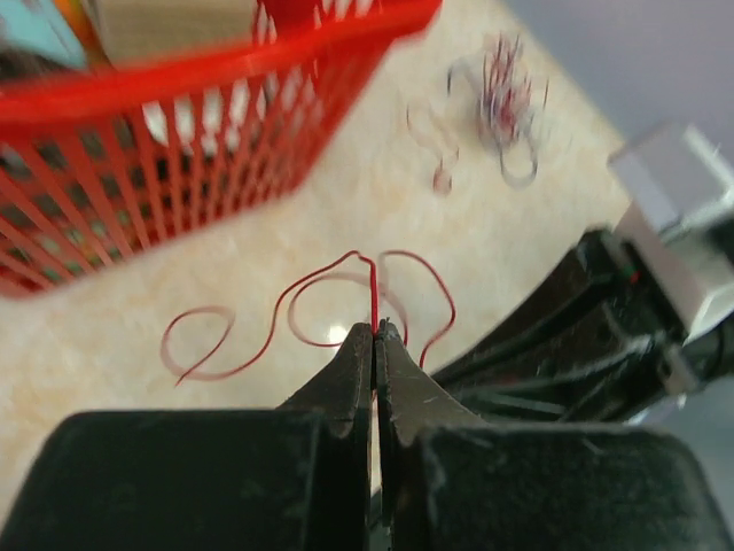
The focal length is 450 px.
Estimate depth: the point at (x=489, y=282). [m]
~0.482 m.
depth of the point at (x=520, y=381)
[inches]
~8.4 in.
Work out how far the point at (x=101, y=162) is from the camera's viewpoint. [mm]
~226 mm.
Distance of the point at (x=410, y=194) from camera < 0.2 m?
No.
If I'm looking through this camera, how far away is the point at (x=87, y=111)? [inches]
~6.6 in.
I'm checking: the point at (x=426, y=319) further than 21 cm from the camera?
Yes.
